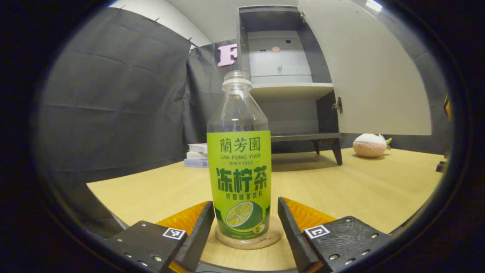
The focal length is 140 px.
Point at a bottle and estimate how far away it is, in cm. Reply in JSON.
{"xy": [239, 166], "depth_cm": 10.9}
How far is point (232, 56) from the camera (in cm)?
127.3
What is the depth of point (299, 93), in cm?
54.4
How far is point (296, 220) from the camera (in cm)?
9.0
